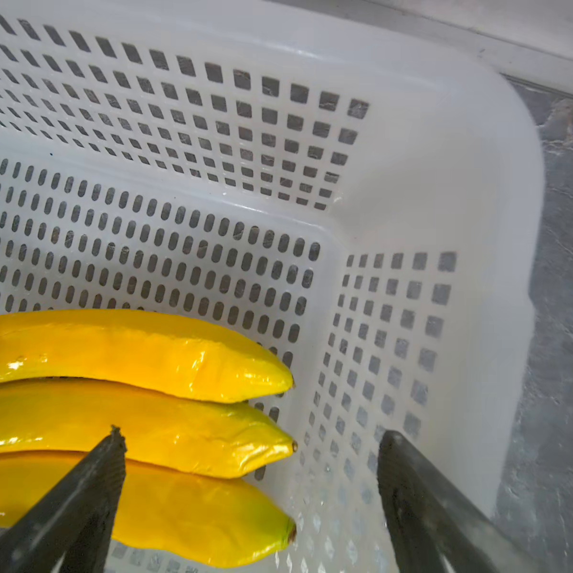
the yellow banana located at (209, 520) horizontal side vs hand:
left
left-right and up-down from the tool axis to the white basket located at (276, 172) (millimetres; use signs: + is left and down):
(-12, -58)
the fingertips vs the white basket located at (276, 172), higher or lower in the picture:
lower
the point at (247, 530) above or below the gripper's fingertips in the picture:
below
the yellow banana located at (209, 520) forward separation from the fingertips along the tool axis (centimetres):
1.2
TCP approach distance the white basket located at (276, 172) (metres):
0.102
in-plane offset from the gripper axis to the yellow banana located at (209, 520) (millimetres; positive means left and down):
(17, 56)
